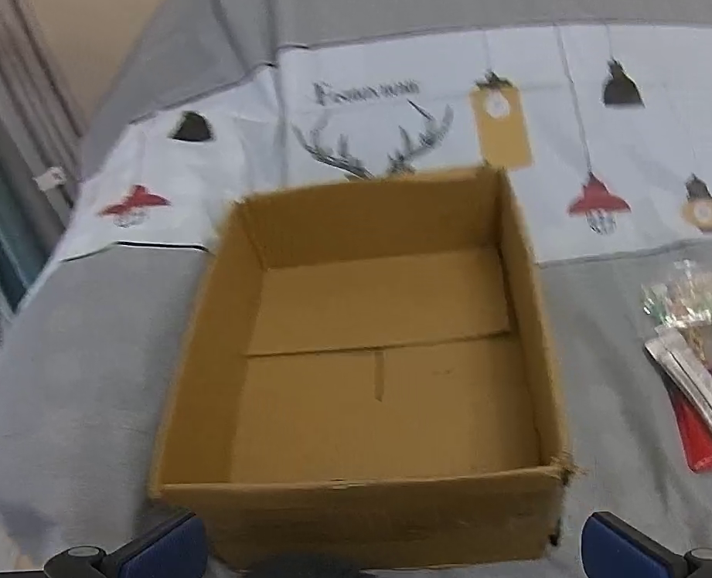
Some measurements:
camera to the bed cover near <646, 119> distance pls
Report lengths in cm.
That's 64.3 cm.

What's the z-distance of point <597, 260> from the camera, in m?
I'd say 0.612 m.

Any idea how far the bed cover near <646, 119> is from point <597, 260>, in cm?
21.1 cm or so.

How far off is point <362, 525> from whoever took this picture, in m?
0.374 m or so.

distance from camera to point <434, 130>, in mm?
689 mm or so.

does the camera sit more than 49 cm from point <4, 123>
yes

